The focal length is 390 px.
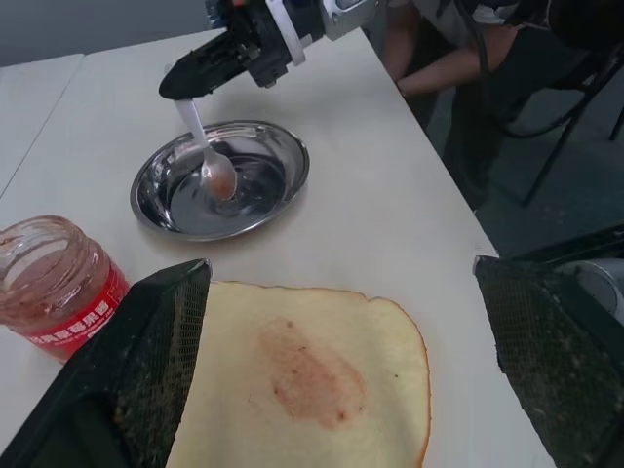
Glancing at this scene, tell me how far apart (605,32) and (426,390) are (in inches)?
10.54

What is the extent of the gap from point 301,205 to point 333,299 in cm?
9.1

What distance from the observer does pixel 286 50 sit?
11.36 inches

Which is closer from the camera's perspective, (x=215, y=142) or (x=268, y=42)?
(x=268, y=42)

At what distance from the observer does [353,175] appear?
30.6cm

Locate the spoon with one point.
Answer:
(204, 143)

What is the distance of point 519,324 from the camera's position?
8.0 centimetres

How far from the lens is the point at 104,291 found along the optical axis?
196 millimetres

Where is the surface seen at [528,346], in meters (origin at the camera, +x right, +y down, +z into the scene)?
(0.044, 0.022, 0.077)

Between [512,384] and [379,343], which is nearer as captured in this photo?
[512,384]

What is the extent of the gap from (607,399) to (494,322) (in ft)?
0.109

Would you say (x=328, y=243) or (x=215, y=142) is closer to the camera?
(x=328, y=243)

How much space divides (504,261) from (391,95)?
326mm

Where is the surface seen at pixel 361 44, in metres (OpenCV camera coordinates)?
(0.060, -0.233, 0.464)

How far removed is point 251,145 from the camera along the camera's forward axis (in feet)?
1.073

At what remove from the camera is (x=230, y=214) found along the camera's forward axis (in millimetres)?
288

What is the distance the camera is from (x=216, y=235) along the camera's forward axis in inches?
10.15

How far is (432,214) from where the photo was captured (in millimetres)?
270
